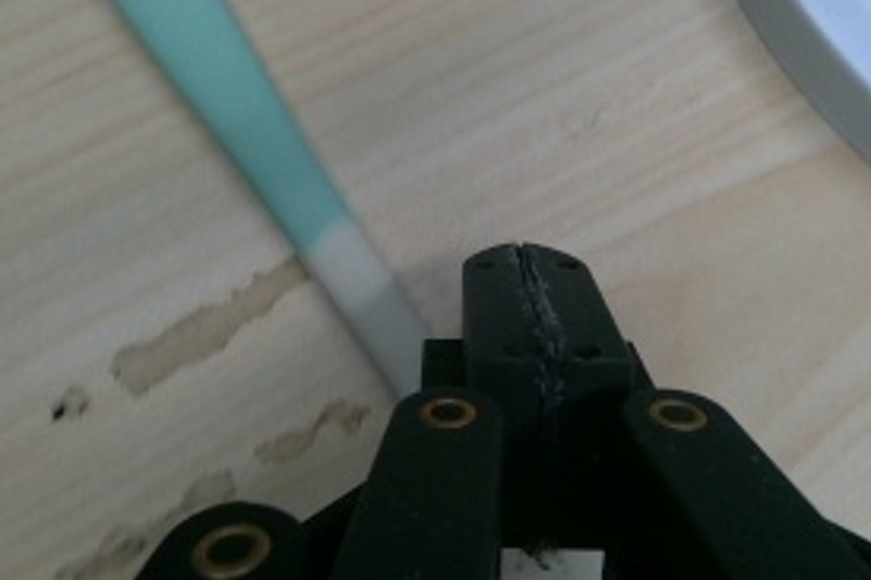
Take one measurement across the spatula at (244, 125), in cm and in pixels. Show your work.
Physical size ≈ 1.4 cm
Endpoints: (218, 142), (283, 101)
Size in the image = √((283 − 218)² + (142 − 101)²) = 77 px
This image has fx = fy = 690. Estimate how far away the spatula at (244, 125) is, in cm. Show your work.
Depth = focal length × physical size / size in the image = 690 × 1.4 / 77 = 12.5 cm
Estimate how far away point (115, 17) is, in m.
0.13
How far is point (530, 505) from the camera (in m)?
0.08
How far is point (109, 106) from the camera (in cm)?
12.8
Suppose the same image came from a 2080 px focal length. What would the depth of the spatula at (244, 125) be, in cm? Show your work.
Depth = focal length × physical size / size in the image = 2080 × 1.4 / 77 = 37.8 cm
